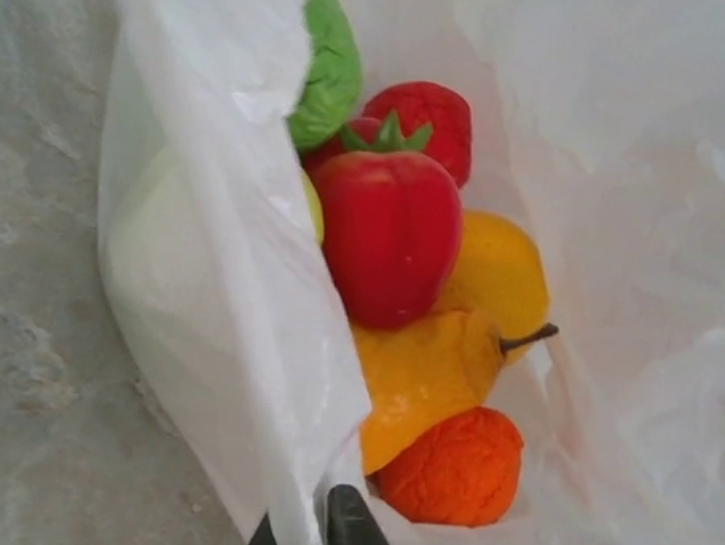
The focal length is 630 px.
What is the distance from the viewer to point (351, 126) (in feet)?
0.875

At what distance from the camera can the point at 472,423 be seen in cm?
25.0

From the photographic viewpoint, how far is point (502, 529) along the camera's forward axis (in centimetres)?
25.1

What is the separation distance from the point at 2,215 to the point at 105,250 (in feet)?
0.109

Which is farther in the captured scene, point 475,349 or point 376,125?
point 376,125

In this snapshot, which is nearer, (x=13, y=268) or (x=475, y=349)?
(x=13, y=268)

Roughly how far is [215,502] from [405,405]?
0.073 m

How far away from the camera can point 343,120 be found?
24.6cm

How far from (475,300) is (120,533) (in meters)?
0.156

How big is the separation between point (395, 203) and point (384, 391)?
2.49 inches

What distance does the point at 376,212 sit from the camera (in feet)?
0.696

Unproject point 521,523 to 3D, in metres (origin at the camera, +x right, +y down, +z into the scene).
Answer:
(0.065, 0.103, 0.256)

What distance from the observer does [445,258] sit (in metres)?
0.220

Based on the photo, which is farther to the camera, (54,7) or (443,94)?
(443,94)

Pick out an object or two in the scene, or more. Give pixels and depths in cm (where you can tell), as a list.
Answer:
- yellow-orange pear [419,380]: 21.2 cm
- rough orange [451,466]: 24.1 cm
- glossy red fruit [386,233]: 21.0 cm
- dimpled red strawberry [435,120]: 30.7 cm
- pale fruit [158,241]

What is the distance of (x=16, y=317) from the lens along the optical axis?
0.569ft

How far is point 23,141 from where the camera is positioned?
193 millimetres

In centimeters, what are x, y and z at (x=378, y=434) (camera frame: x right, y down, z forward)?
(0.5, 5.5, 21.1)
